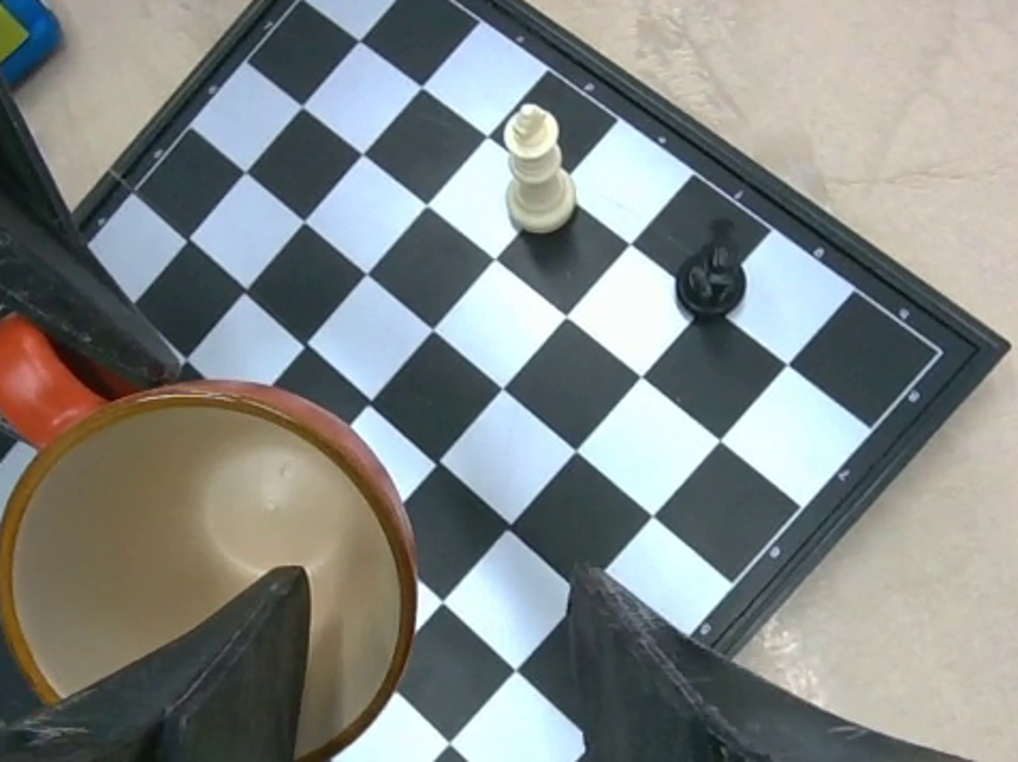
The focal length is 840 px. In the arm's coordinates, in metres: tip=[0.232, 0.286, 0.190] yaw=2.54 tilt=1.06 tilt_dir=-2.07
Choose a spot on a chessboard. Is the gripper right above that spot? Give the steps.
Chessboard: pixel (304, 220)
Spot straight below the gripper: (438, 585)
Error right in the picture: about -0.084 m
Error up in the picture: about 0.153 m
Picture right, in the arm's axes = (cos(yaw), sin(yaw)) = (cos(2.54), sin(2.54)) = (-0.824, 0.566)
Picture up, in the arm's axes = (-sin(yaw), cos(yaw)) = (-0.566, -0.824)
Move = error right * picture right + error up * picture up = -0.084 * (-0.824, 0.566) + 0.153 * (-0.566, -0.824) = (-0.017, -0.174) m
Goal = tip + move = (0.232, 0.286) + (-0.017, -0.174) = (0.215, 0.112) m
Length of the move = sqrt((-0.017)^2 + (-0.174)^2) = 0.175 m
Lined up (within 0.02 m)? 0.175 >= 0.02, so no
